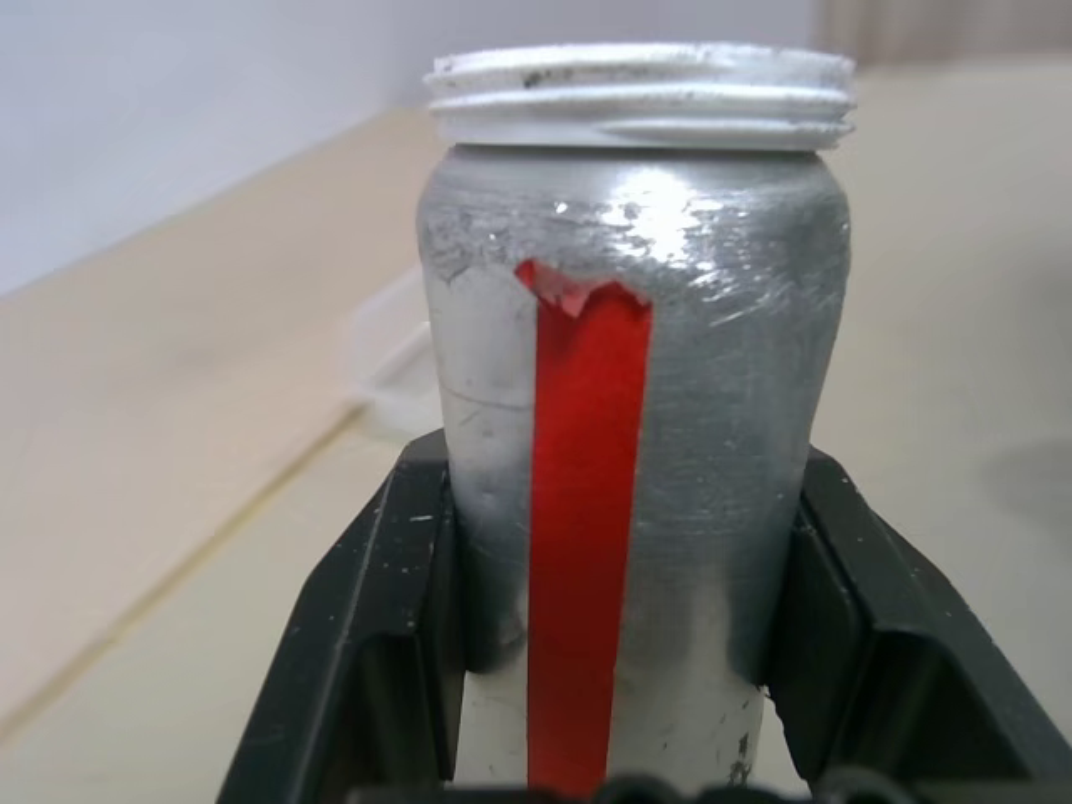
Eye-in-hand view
Q: If I flick the lid sideways toward whichever left-or-right border of the image is farthest, does it go left or right? Return JSON.
A: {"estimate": "left"}
Q: Suppose the lid gets flicked horizontally so it leaves the picture as soon as possible. Does it go right or left? Return JSON.
A: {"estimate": "right"}
